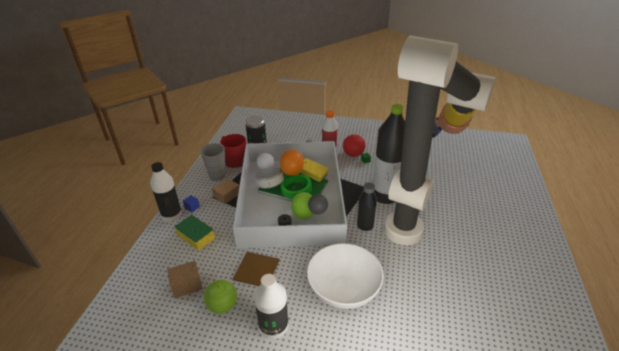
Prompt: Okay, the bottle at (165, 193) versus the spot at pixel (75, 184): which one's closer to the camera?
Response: bottle at (165, 193)

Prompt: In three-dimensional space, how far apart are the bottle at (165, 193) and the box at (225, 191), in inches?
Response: 7.2

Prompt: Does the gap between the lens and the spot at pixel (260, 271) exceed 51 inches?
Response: no

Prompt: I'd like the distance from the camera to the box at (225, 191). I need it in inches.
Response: 48.7

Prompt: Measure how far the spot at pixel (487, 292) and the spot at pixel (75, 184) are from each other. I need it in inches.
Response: 98.8

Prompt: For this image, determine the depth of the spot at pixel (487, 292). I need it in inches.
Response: 38.8

